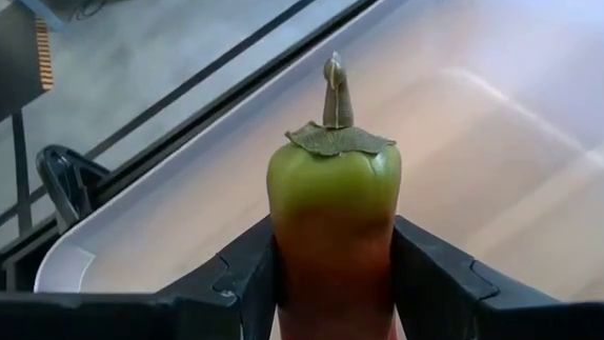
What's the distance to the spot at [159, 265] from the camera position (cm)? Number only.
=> 19.3
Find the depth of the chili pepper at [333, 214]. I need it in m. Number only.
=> 0.085
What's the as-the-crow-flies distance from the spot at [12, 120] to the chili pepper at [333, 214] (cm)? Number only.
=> 262.2
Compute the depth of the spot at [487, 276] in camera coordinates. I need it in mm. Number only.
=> 68
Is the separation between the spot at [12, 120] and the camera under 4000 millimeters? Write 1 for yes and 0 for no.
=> 1
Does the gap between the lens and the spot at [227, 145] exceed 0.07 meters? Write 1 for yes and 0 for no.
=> 1
